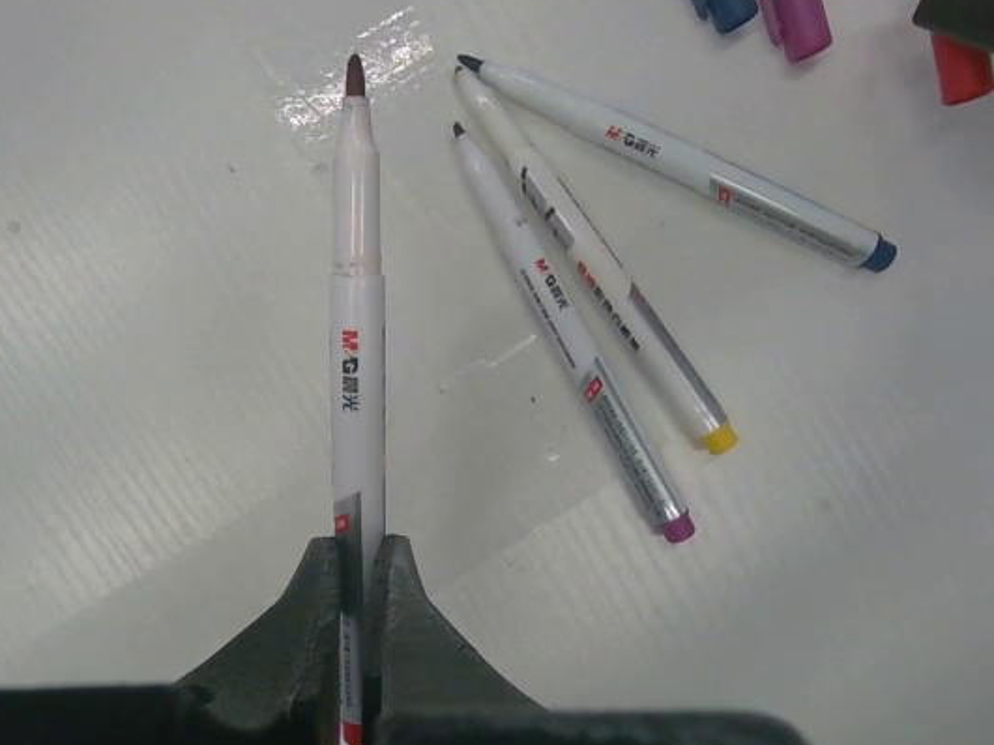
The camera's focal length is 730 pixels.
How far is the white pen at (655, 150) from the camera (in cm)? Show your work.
Physical span ≈ 13.5 cm
Edges: (459, 57), (892, 263)
Span in the image = sqrt((892 - 459)^2 + (263 - 57)^2) = 480 px
Depth = focal length * physical span / span in the image = 730 * 13.5 / 480 = 20.5 cm
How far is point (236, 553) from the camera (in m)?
0.205
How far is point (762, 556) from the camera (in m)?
0.216
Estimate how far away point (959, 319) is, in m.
0.215
